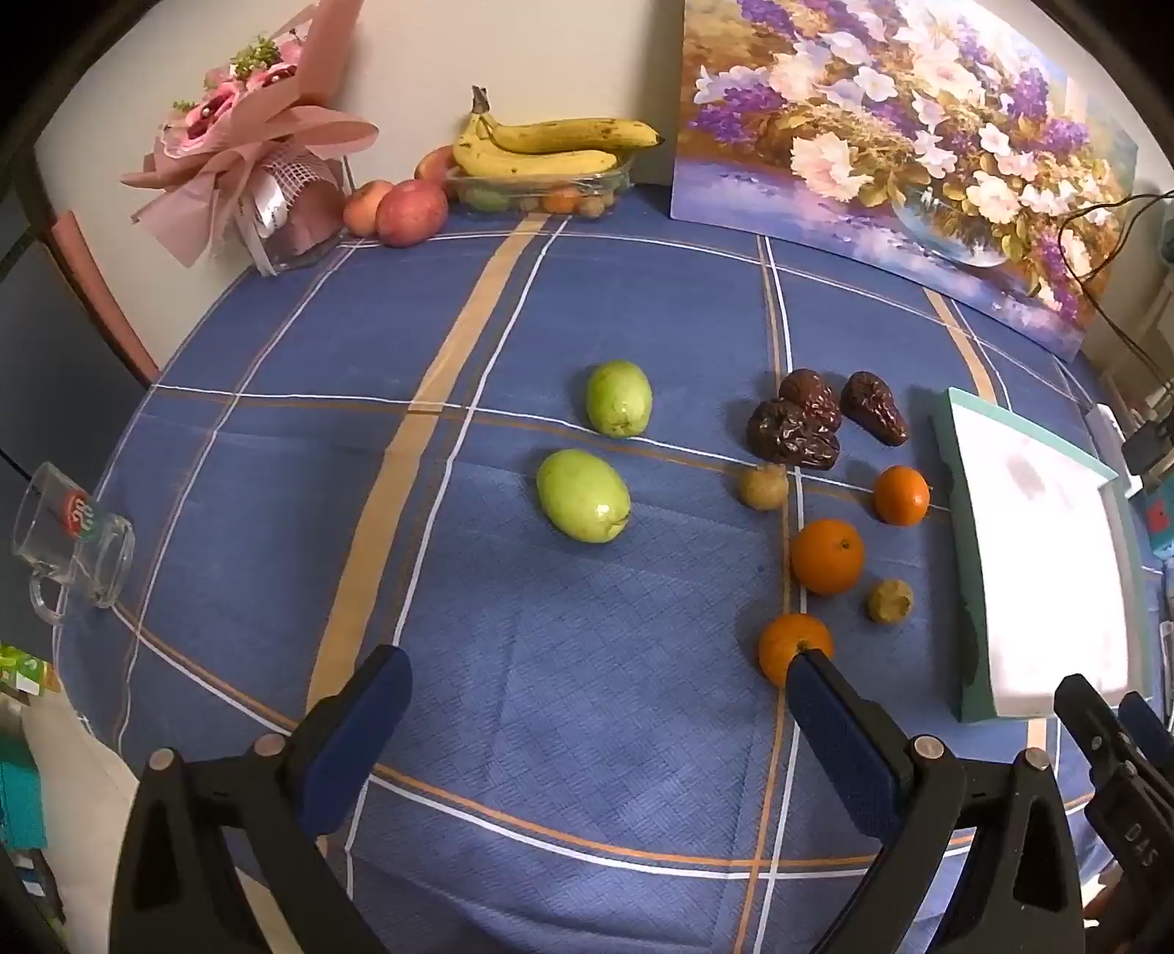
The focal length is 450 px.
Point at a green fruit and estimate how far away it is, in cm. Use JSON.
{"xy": [585, 498], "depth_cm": 20.8}
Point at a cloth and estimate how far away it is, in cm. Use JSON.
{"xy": [593, 773], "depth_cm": 18.0}
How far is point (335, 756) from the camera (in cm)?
6.5
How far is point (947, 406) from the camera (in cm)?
24.0
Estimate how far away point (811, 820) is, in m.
0.161
